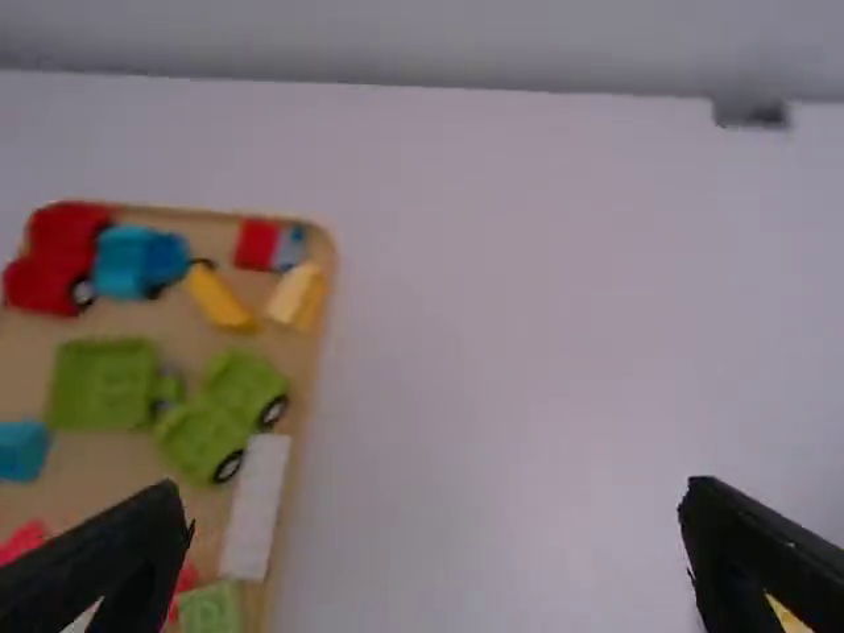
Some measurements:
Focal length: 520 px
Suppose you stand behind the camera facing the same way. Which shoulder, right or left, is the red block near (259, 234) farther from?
Right.
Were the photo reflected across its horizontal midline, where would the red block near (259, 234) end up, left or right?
Left.
